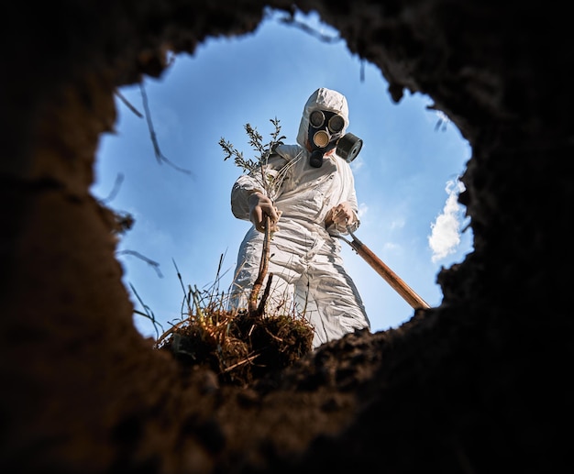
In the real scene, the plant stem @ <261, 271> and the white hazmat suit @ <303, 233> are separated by 0.50 meters, point to point.
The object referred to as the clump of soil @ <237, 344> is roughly 0.37 meters long.
